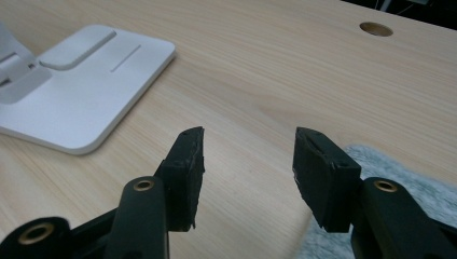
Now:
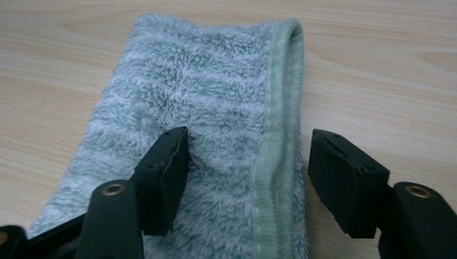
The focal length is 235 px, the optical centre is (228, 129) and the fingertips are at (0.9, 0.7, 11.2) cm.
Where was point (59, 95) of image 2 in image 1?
[262, 169]
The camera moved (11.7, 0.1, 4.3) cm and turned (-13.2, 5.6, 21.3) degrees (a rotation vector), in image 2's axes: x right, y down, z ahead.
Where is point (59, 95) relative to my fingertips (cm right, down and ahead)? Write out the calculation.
In image 1: (262, 169)
Lens distortion: small
Without the rotation = (262, 169) rotated by (13.2, -5.6, -21.3) degrees = (241, 105)
Disparity in x = 241 - 59 = 182 px
Pixels from centre = 241 - 228 = 13 px
Depth = (focal length × move right - pixels from centre × move ahead) / disparity = (235 × 11.7 - 13 × 4.3) / 182 = (2749.5 - 55.9) / 182 = 2693.6 / 182 = 14.8 cm
Right of the camera = (x - centre x) × depth / focal length = (59 - 228) × 14.8 / 235 = -10.6 cm
Down from the camera = (y - centre y) × depth / focal length = (95 - 129) × 14.8 / 235 = -2.1 cm
From the fingertips = (right, down, depth) - fingertips = (-10.6, -2.1, 14.8) - (0.9, 0.7, 11.2) = (-11.5, -2.8, 3.6) cm
Is that point where the fingertips would close? no
